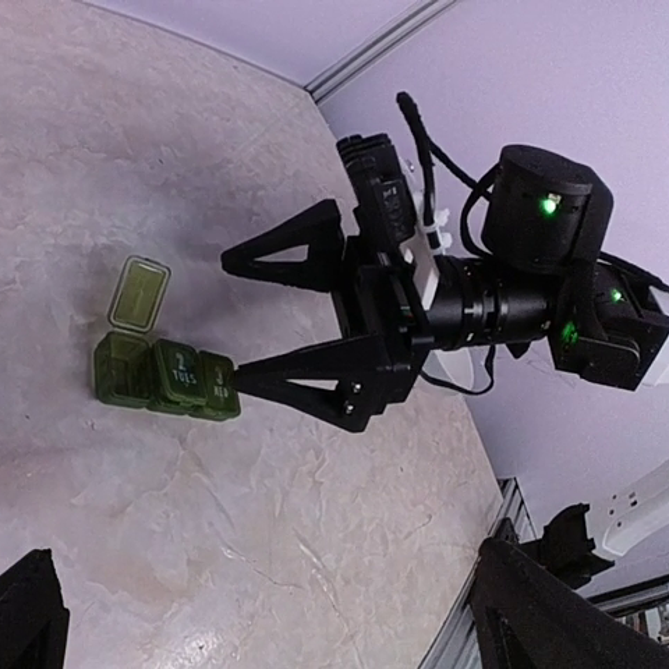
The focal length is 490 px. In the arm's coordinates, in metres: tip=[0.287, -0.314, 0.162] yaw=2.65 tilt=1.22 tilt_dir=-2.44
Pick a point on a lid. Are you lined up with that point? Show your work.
Lid: pixel (144, 279)
Going straight down, the gripper lands at: (27, 591)
Error right in the picture ~ 0.020 m
Error up in the picture ~ 0.166 m
Picture right, in the arm's axes = (cos(yaw), sin(yaw)) = (cos(2.65), sin(2.65)) = (-0.882, 0.472)
Picture up, in the arm's axes = (-sin(yaw), cos(yaw)) = (-0.472, -0.882)
Move = error right * picture right + error up * picture up = 0.020 * (-0.882, 0.472) + 0.166 * (-0.472, -0.882) = (-0.096, -0.137) m
Target = tip + move = (0.287, -0.314) + (-0.096, -0.137) = (0.191, -0.451) m
Length of the move = sqrt((-0.096)**2 + (-0.137)**2) = 0.167 m
Lined up (within 0.02 m)? 0.167 >= 0.02, so no
